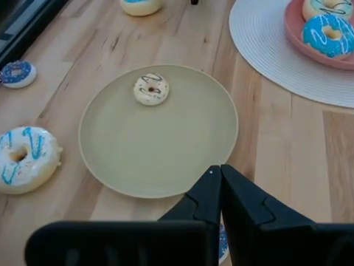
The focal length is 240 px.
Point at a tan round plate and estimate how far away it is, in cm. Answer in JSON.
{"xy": [132, 140], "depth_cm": 30.6}
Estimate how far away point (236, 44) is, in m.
0.41
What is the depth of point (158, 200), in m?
0.27
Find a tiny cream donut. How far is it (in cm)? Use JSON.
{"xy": [151, 88], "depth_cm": 33.1}
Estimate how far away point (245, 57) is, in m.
0.39
